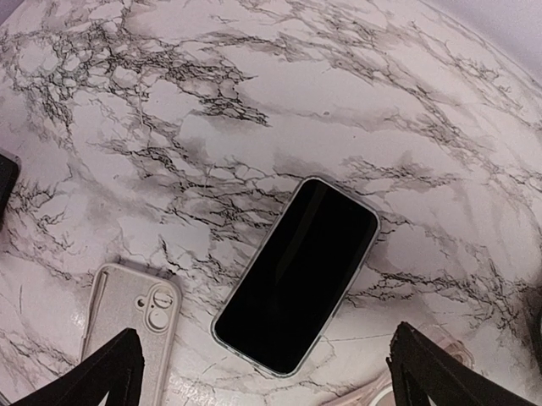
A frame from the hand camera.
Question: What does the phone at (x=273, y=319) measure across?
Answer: The phone at (x=273, y=319) is roughly 0.072 m across.

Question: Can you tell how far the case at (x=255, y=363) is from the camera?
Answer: The distance from the camera to the case at (x=255, y=363) comes out to 0.194 m.

